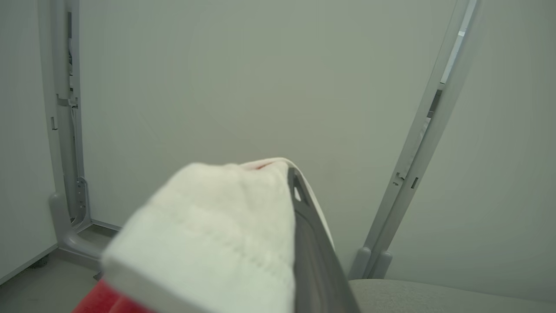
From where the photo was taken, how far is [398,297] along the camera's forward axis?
1.209 ft

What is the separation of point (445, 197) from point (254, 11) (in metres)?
0.723

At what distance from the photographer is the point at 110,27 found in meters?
0.535

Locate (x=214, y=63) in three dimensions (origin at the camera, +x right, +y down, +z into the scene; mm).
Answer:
(-165, -242, 551)

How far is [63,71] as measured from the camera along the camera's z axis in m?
0.538

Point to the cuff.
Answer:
(208,230)

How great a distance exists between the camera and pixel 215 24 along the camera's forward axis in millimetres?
516

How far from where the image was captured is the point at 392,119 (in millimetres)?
565

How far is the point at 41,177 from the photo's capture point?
52.6 centimetres

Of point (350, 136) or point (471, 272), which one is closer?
point (350, 136)

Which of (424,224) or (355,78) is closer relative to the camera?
(355,78)

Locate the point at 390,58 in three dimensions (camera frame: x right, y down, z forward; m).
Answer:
(0.281, -0.243, 0.522)

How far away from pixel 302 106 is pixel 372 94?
0.602 feet

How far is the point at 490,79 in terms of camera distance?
0.513 m

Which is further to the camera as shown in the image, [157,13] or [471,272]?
[471,272]

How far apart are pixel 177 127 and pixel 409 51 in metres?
0.654

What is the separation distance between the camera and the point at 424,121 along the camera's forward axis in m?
0.562

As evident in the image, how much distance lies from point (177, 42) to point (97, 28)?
0.223m
